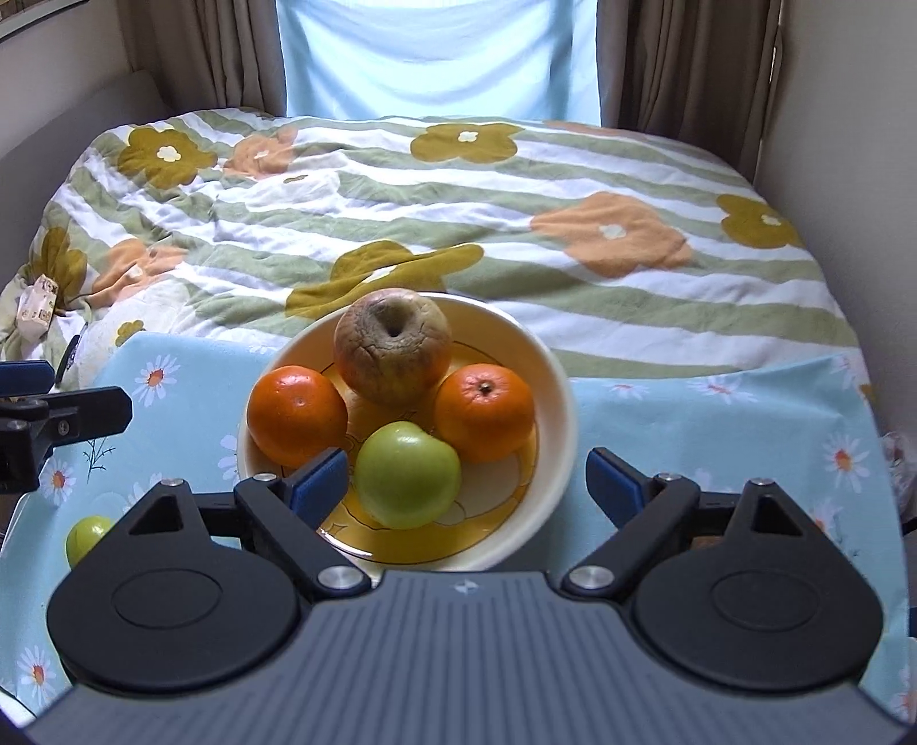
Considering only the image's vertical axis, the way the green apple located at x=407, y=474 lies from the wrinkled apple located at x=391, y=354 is down.
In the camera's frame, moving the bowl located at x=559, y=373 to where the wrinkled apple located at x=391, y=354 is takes 10 cm left, 1 cm up and 2 cm back.
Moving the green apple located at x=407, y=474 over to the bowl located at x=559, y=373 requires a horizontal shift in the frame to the right.
